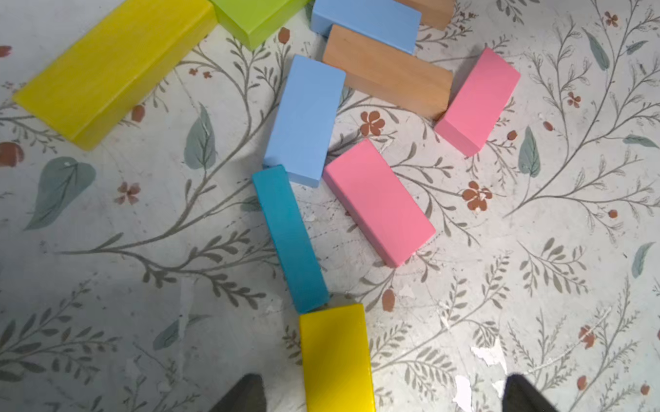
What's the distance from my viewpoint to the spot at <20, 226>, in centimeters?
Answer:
The spot at <20, 226> sits about 16.3 cm away.
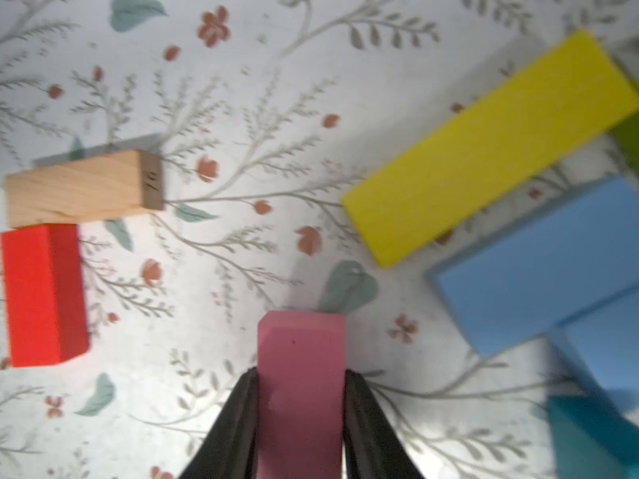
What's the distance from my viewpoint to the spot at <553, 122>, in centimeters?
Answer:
The spot at <553, 122> sits about 8.8 cm away.
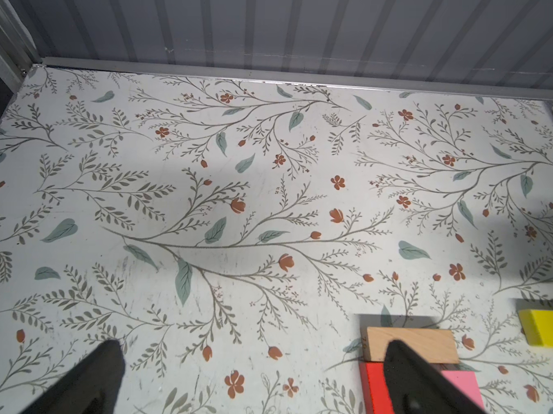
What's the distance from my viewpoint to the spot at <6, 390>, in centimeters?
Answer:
The spot at <6, 390> sits about 19.8 cm away.
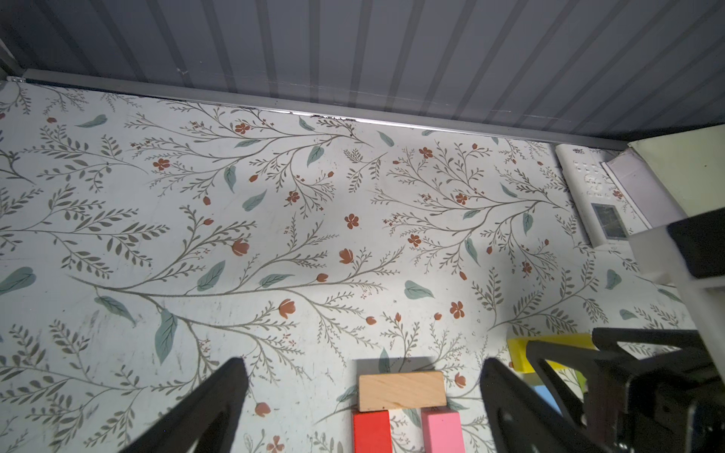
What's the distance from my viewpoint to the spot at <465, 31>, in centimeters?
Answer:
The spot at <465, 31> sits about 30.6 cm away.
